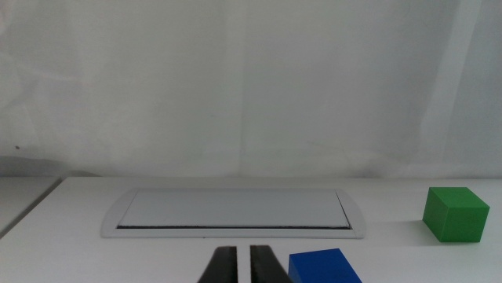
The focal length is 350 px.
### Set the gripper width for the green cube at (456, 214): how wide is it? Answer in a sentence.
For the green cube at (456, 214), the width is 0.074 m.

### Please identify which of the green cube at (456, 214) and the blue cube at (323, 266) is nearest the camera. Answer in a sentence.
Of the two, the green cube at (456, 214) and the blue cube at (323, 266), the one nearest the camera is the blue cube.

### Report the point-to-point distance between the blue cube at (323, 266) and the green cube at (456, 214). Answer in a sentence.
Taking depth into account, the blue cube at (323, 266) and the green cube at (456, 214) are 0.198 m apart.

